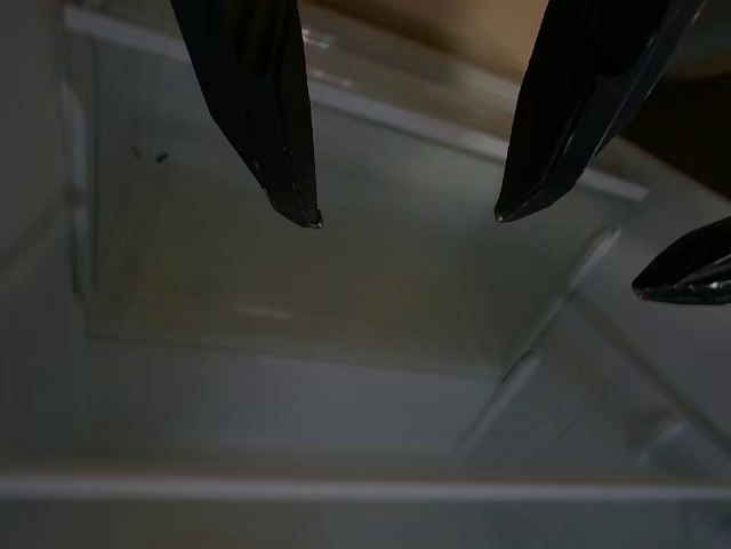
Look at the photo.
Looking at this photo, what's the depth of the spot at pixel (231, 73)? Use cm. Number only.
6.7
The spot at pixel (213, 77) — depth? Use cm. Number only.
6.8
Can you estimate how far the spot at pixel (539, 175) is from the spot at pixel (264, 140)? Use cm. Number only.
5.0
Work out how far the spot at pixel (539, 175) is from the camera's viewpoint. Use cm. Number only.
8.4
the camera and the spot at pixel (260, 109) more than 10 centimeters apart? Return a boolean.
False
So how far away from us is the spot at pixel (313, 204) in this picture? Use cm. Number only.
10.0
